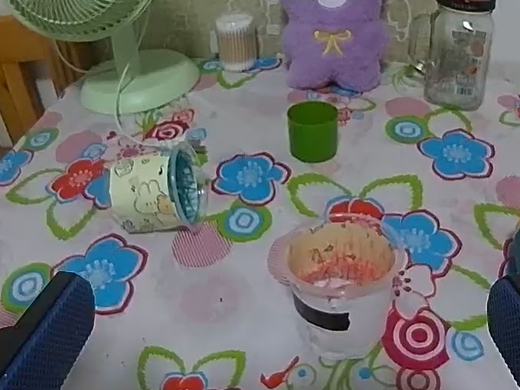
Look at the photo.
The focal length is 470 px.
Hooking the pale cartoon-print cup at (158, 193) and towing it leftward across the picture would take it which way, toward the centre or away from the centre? away from the centre
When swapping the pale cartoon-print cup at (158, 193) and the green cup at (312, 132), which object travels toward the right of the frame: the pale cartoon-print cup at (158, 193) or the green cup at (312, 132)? the pale cartoon-print cup
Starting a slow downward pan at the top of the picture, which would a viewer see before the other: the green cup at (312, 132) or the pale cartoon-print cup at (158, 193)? the green cup
